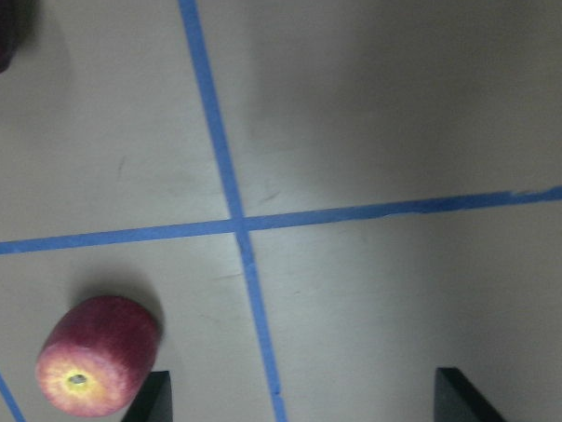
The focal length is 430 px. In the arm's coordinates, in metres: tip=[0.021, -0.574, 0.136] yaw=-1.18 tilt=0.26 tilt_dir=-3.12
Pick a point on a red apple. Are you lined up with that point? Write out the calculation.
Red apple: pixel (98, 357)
Spot straight below the gripper: (305, 234)
Error right in the picture: about -0.140 m
Error up in the picture: about -0.075 m
Picture right, in the arm's axes = (cos(yaw), sin(yaw)) = (cos(-1.18), sin(-1.18)) = (0.381, -0.925)
Picture up, in the arm's axes = (-sin(yaw), cos(yaw)) = (0.925, 0.381)
Move = error right * picture right + error up * picture up = -0.140 * (0.381, -0.925) + (-0.075) * (0.925, 0.381) = (-0.123, 0.101) m
Target = tip + move = (0.021, -0.574) + (-0.123, 0.101) = (-0.102, -0.473) m
Distance to move = sqrt((-0.123)^2 + 0.101^2) = 0.159 m
Lined up (within 0.02 m)? 0.159 >= 0.02, so no
